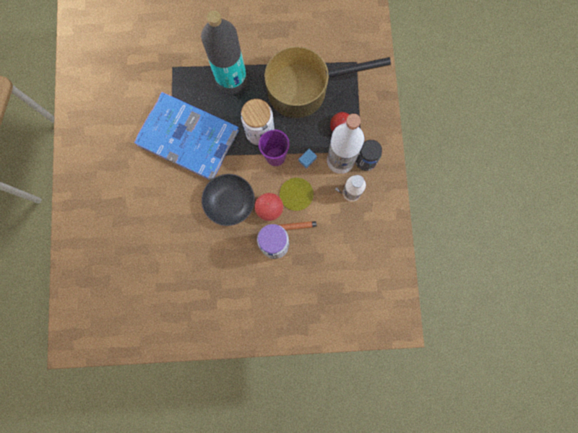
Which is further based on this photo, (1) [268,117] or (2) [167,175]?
(2) [167,175]

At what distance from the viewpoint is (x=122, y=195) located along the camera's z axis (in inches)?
51.71

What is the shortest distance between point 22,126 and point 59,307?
1.423 m

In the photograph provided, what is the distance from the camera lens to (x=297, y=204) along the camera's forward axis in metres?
1.299

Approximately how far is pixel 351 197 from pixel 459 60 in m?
1.467

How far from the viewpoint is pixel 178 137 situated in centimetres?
131.3

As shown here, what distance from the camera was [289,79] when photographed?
53.61 inches

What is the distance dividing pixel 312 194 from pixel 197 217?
1.058 feet

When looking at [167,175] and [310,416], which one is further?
[310,416]

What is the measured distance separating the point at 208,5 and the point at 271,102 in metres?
0.368

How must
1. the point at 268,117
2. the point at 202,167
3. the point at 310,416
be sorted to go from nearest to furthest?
the point at 268,117, the point at 202,167, the point at 310,416

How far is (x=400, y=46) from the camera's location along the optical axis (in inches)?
92.67

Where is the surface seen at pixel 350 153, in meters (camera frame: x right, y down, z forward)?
(0.148, -0.152, 1.134)

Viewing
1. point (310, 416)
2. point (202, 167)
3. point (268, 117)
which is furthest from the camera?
point (310, 416)

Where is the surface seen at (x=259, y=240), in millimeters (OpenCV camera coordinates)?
(-73, 59, 1149)

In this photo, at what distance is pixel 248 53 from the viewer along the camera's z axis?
1383 millimetres

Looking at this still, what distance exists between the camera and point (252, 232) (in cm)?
129.1

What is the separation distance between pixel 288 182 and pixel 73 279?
0.639 meters

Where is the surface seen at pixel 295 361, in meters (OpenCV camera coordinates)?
(0.027, 0.646, 2.099)

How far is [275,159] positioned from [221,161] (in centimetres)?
18.7

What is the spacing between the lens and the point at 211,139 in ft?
4.300

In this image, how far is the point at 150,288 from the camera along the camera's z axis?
1.269m
